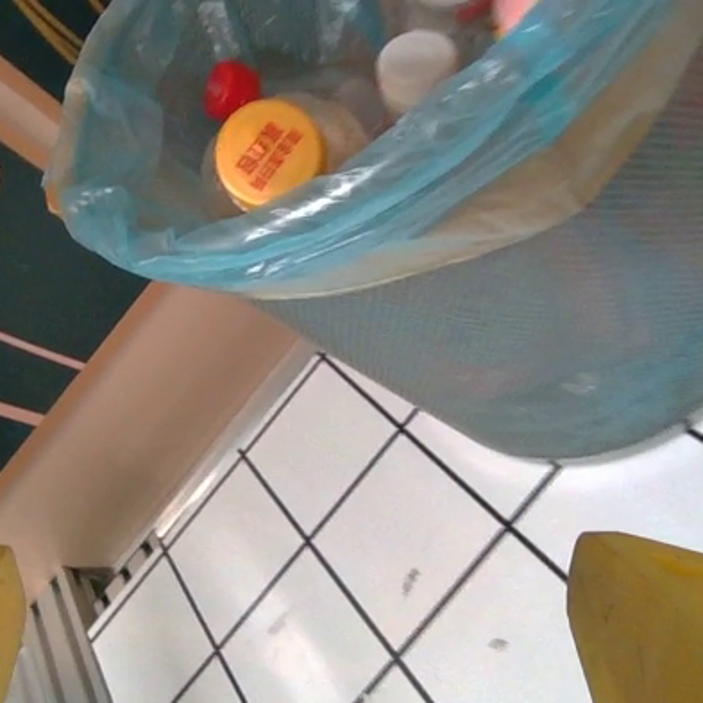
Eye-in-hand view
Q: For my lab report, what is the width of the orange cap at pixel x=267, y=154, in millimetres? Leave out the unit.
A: 30
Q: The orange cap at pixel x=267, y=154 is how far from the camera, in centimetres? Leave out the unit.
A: 19.0
